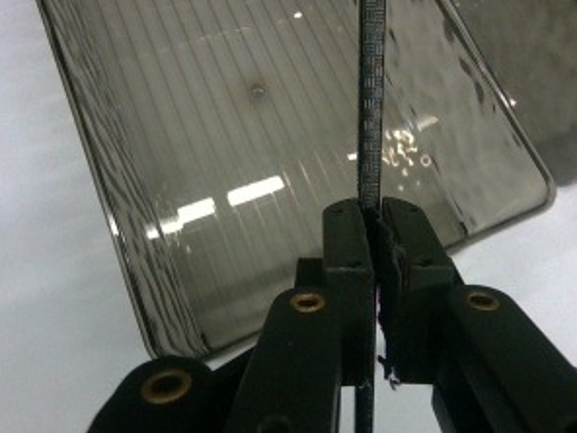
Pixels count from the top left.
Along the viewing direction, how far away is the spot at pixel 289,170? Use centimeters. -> 23.3
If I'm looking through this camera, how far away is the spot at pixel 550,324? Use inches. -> 8.2
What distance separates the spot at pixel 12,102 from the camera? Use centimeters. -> 24.6
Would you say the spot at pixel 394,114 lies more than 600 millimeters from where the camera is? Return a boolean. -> False
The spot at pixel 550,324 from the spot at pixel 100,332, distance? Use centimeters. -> 22.7
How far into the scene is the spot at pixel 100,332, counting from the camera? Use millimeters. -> 210
